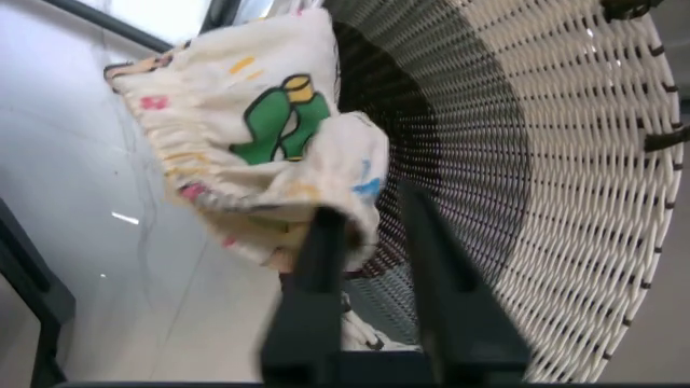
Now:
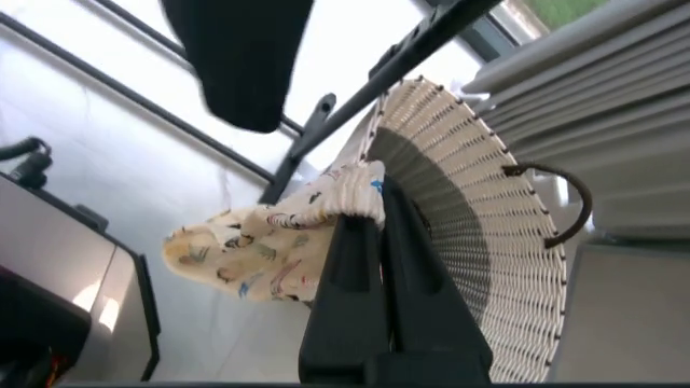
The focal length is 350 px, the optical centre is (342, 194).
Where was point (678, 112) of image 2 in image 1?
out of view
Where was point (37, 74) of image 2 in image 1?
out of view
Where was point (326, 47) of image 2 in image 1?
out of view
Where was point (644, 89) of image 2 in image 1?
out of view
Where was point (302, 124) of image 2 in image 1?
out of view
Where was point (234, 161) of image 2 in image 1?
[118, 32]
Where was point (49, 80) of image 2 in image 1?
out of view
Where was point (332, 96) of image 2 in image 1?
out of view
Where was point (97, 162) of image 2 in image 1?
out of view
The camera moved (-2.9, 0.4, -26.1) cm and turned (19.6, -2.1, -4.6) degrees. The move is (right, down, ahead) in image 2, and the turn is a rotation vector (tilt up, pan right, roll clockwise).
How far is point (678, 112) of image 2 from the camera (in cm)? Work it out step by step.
Match in image 1: out of view, so can't triangulate
Estimated depth ≈ 88.9 cm
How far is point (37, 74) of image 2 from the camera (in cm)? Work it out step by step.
Match in image 1: out of view, so can't triangulate
Estimated depth ≈ 63.2 cm
